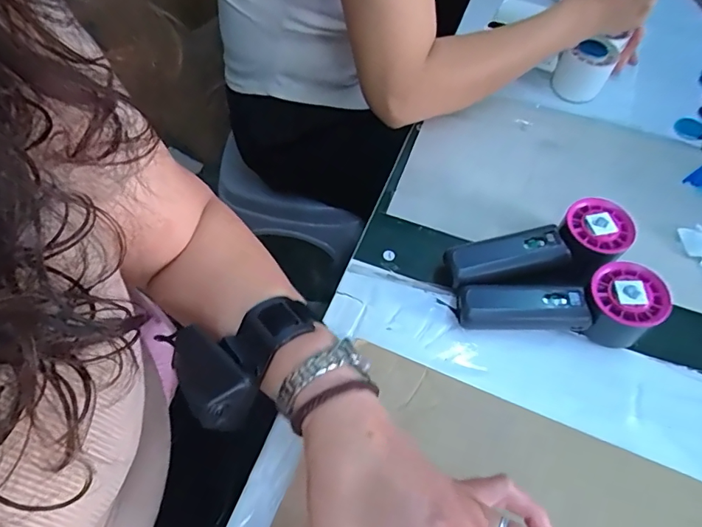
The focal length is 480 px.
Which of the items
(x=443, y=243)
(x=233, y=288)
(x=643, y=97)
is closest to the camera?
(x=233, y=288)

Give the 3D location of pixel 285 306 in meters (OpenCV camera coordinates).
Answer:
(-0.041, 0.027, 0.302)

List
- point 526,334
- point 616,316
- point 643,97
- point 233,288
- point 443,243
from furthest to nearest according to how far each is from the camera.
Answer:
point 643,97 > point 443,243 > point 526,334 > point 616,316 > point 233,288

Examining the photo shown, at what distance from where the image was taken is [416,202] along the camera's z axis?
0.480 m

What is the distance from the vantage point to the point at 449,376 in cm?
38.8

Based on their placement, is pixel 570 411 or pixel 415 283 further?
pixel 415 283

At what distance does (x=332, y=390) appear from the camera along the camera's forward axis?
267 millimetres

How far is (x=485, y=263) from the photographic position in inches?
16.16

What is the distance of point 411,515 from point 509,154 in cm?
39.7

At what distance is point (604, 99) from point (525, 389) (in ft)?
1.236

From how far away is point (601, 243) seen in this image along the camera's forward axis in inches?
16.00

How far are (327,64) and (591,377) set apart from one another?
474 mm

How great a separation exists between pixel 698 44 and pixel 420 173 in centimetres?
44.7

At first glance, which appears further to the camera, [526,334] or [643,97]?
[643,97]

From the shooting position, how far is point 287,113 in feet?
2.199

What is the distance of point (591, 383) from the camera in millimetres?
394

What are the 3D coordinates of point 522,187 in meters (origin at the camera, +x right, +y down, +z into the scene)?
(0.177, -0.079, 0.496)

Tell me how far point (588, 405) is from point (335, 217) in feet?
1.735

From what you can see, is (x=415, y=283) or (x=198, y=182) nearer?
(x=198, y=182)

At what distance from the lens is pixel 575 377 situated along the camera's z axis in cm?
39.6

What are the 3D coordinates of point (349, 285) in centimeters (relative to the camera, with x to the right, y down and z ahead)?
(-0.1, 1.9, 43.0)

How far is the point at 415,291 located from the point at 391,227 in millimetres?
74

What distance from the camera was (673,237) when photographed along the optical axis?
47.4 cm
